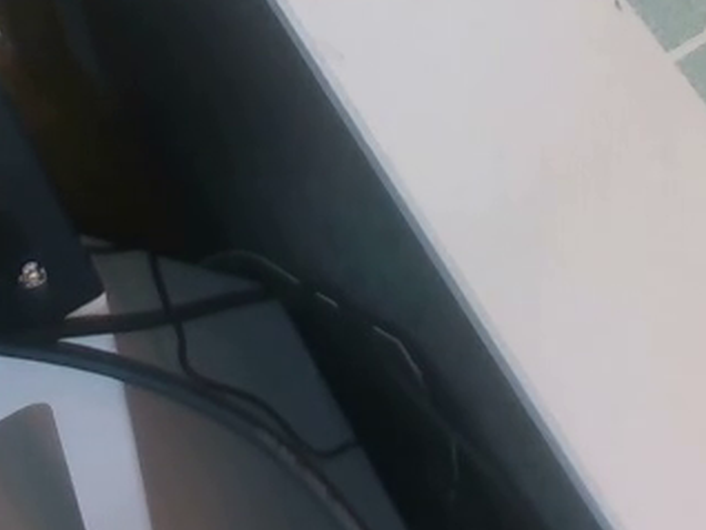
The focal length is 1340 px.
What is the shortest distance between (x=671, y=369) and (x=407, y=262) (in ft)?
0.24

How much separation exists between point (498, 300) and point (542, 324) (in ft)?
0.04

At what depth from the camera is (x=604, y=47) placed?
0.32 meters

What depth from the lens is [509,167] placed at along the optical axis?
31.4 cm

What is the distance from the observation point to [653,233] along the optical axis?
0.995 feet

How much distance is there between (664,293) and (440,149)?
6.3 centimetres

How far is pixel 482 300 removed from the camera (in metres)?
0.30

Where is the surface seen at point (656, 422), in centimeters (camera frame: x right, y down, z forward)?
(6.5, 3.4, 28.8)

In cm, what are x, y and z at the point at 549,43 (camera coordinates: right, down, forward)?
(4.8, -5.4, 32.3)

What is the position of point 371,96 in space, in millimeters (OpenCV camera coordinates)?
(5, -41, 326)

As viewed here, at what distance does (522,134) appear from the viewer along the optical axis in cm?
31.6

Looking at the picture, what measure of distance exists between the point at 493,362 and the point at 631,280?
0.04m

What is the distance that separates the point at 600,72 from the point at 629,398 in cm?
8.1

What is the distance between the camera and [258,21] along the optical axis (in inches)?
14.16

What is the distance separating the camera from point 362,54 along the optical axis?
0.33m

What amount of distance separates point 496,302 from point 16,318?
0.10 m

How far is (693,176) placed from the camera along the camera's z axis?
1.006 ft

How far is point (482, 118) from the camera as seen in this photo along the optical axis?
31.9 centimetres
